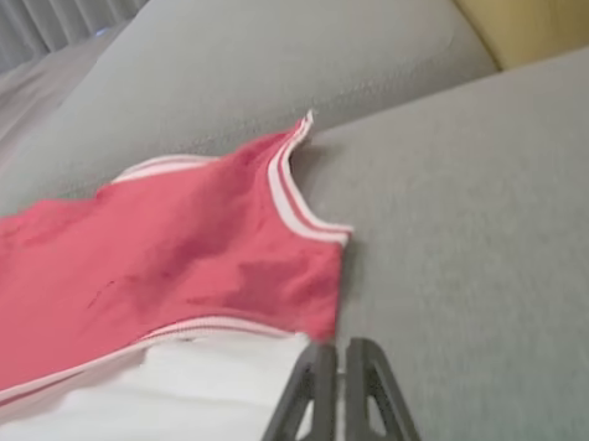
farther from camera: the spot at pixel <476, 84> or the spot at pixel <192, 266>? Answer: The spot at pixel <476, 84>.
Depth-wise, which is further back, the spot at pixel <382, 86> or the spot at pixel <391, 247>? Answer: The spot at pixel <382, 86>.
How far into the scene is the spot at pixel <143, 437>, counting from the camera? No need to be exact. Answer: 6 inches.
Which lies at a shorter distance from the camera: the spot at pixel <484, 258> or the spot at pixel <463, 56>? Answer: The spot at pixel <484, 258>.
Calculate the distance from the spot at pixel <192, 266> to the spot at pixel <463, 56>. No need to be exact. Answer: 16 inches.
